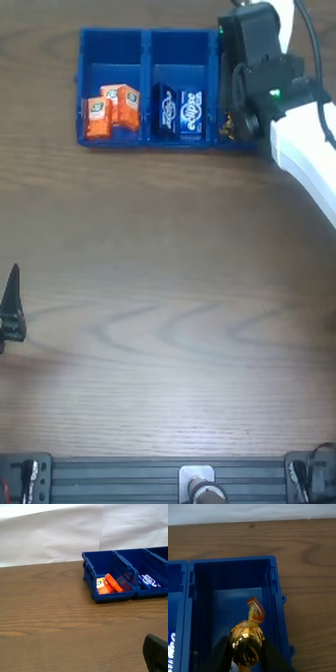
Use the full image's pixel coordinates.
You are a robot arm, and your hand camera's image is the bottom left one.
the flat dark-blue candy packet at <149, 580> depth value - 41.8 cm
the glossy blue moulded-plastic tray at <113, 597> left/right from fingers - 10.2 cm to the right
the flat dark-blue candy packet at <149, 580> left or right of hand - right
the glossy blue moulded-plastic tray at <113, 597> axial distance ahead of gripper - 25.9 cm
